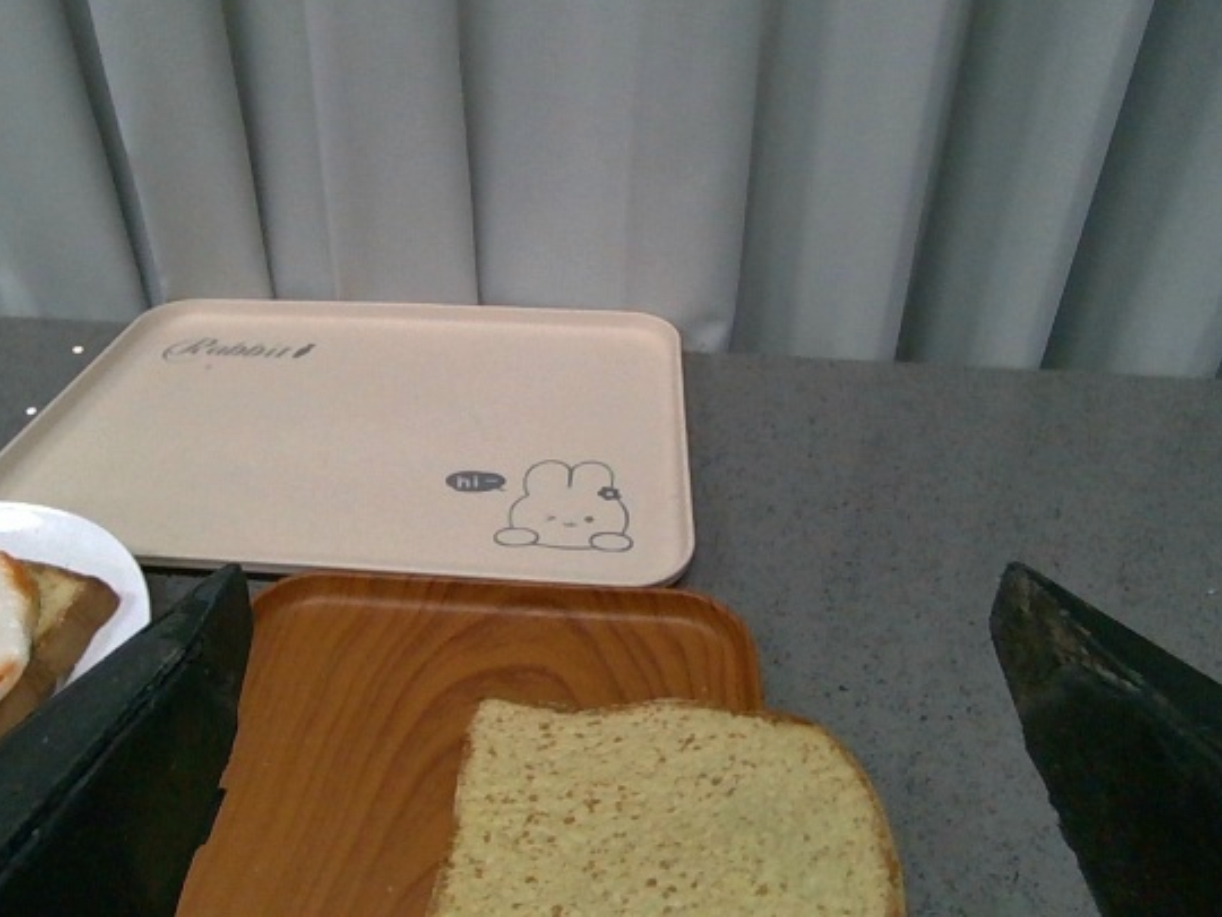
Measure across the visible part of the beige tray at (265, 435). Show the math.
Physical span ~ 38.4 cm
Opposite edges: (28, 425), (684, 451)
Span in pixels = sqrt((684 - 28)**2 + (451 - 425)**2) = 657 px
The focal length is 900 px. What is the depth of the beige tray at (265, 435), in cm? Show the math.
Distance from the camera = focal length * physical span / span in pixels = 900 * 38.4 / 657 = 52.6 cm
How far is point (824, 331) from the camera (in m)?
0.615
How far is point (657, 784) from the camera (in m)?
0.308
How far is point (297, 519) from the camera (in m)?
0.470
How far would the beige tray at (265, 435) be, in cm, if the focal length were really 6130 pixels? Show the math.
Distance from the camera = focal length * physical span / span in pixels = 6130 * 38.4 / 657 = 358.3 cm
